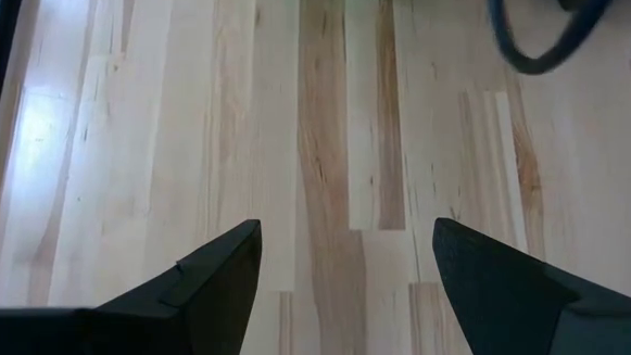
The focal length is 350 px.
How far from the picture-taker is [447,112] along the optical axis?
11.44 inches

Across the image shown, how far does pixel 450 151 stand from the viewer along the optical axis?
11.16 inches

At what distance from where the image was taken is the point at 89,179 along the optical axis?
33.3 centimetres

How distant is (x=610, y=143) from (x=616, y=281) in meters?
0.103

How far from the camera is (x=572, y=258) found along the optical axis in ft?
0.826

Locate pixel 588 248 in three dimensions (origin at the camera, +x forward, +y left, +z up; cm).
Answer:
(25.2, -19.9, -5.2)

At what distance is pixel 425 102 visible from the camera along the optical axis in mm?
296

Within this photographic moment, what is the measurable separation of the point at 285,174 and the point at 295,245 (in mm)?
61

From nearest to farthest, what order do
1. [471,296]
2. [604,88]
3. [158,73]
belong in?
[471,296] → [604,88] → [158,73]

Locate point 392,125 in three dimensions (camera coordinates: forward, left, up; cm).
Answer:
(29.6, -6.5, 4.4)

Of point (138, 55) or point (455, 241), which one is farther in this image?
point (138, 55)

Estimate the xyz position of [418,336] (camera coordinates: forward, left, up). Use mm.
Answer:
(258, -76, -117)

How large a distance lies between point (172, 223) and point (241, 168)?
0.077m

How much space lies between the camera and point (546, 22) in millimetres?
293

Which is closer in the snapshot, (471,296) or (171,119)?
(471,296)

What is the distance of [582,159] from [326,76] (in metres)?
0.217

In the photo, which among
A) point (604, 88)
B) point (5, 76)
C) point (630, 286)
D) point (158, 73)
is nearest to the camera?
point (630, 286)

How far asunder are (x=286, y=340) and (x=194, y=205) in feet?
0.447

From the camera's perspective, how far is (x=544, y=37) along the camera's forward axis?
29.0cm

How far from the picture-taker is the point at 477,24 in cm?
30.3

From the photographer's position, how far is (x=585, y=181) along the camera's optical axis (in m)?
0.262

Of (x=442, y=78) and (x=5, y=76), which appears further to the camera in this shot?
(x=5, y=76)

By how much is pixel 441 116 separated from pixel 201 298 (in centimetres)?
26.9
